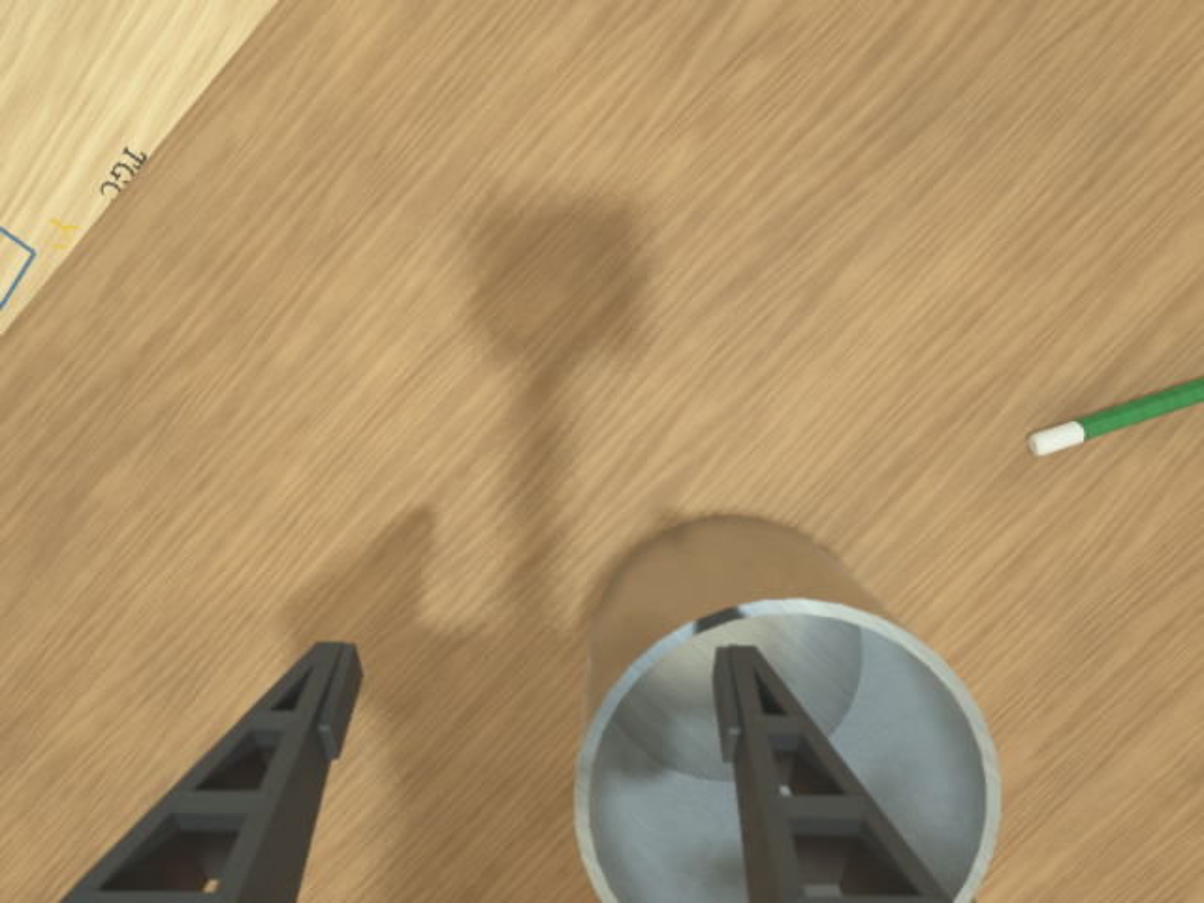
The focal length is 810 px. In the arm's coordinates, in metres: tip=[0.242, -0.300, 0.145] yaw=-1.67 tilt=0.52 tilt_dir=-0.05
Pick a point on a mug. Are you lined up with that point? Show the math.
Mug: at (830, 665)
Going straight down, the gripper lands at: (573, 525)
Gap right in the image ~ 0.084 m
Gap up in the image ~ -0.043 m
Image right, in the arm's axes = (cos(yaw), sin(yaw)) = (cos(-1.67), sin(-1.67)) = (-0.099, -0.995)
Image up, in the arm's axes = (-sin(yaw), cos(yaw)) = (0.995, -0.099)
Move = gap right * image right + gap up * image up = 0.084 * (-0.099, -0.995) + (-0.043) * (0.995, -0.099) = (-0.051, -0.079) m
New position = tip + move = (0.242, -0.300) + (-0.051, -0.079) = (0.191, -0.379) m
Distance to move = sqrt((-0.051)**2 + (-0.079)**2) = 0.094 m
Lined up (within 0.02 m)? 0.094 >= 0.02, so no
